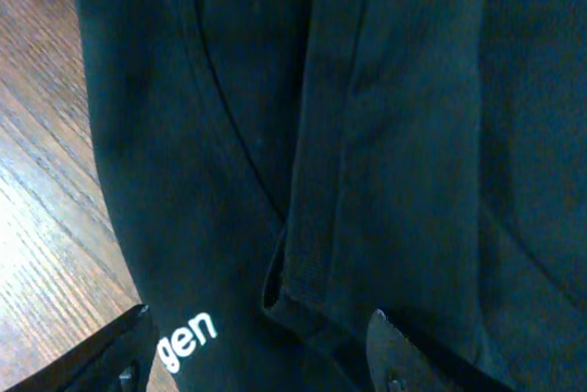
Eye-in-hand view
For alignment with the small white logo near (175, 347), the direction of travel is left.
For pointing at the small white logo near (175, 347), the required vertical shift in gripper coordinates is down.
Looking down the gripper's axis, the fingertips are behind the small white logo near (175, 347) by 14 millimetres.
